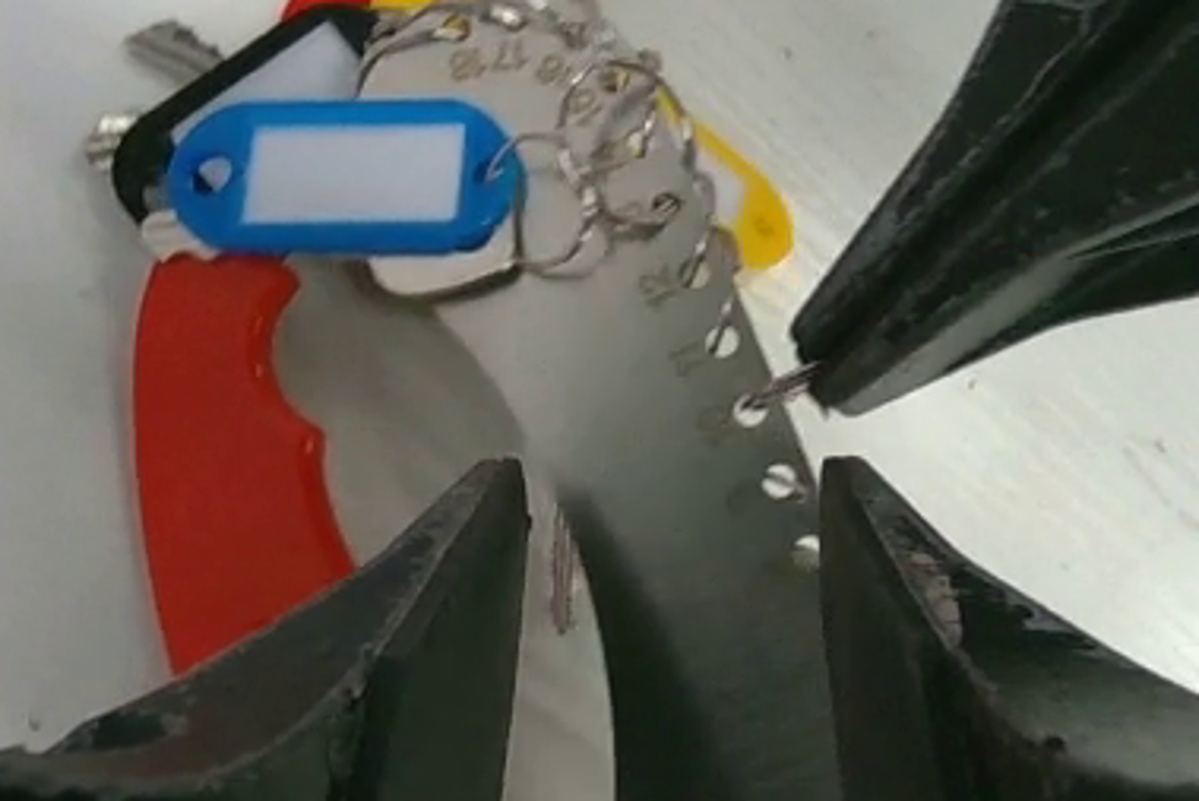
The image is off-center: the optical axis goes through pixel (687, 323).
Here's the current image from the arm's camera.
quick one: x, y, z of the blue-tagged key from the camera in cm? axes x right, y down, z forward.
(-5.1, -2.0, 16.7)
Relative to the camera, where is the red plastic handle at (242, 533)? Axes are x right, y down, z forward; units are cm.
(-5.9, 2.8, 16.4)
